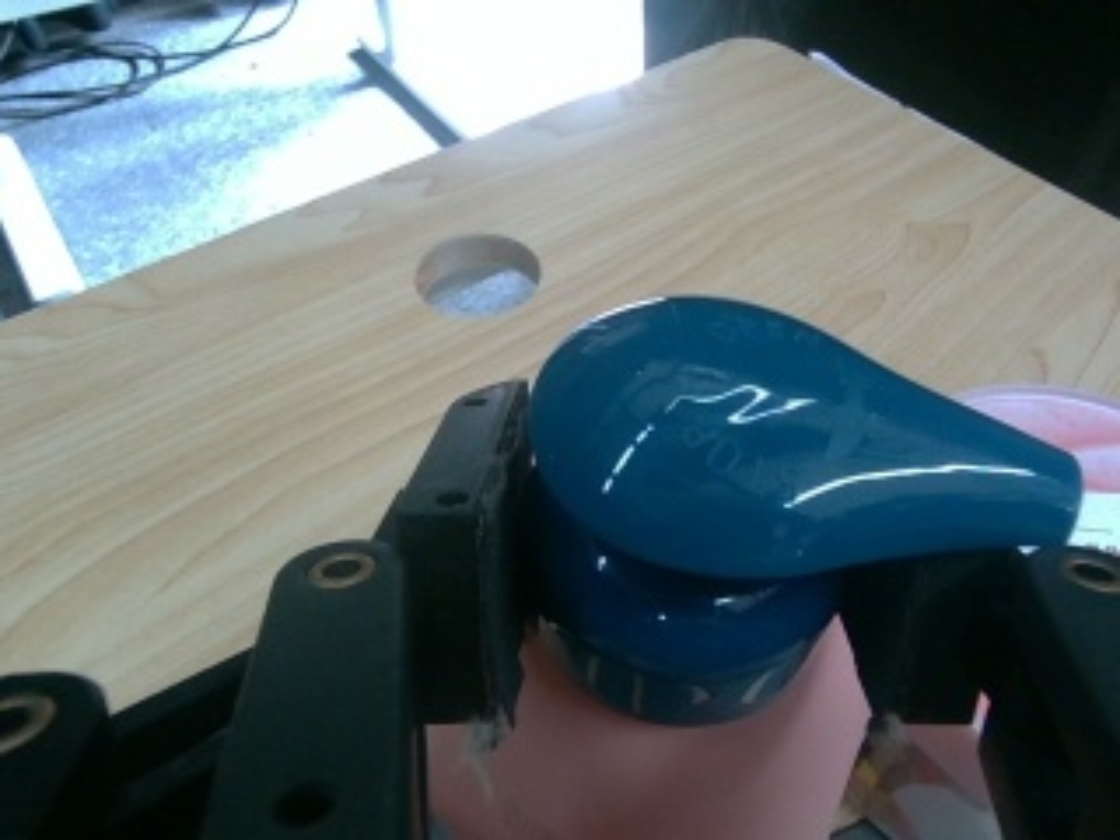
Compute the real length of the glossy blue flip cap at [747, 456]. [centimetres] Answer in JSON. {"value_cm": 5.7}
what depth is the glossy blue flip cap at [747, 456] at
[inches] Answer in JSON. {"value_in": 3.0}
